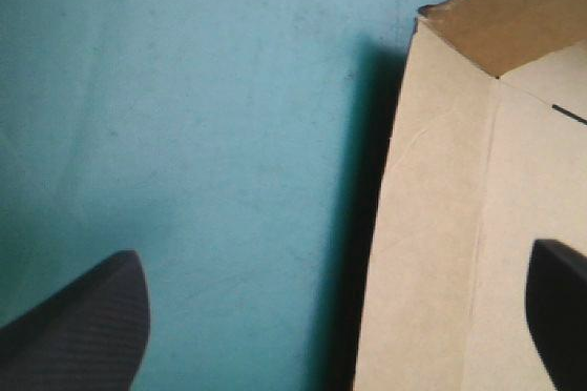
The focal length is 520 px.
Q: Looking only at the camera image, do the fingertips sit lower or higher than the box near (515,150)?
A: lower
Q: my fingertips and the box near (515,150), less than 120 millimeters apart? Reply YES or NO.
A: NO
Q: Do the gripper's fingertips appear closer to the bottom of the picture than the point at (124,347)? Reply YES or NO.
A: NO
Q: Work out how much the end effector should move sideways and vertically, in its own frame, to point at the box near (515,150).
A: right by 125 millimeters, down by 56 millimeters
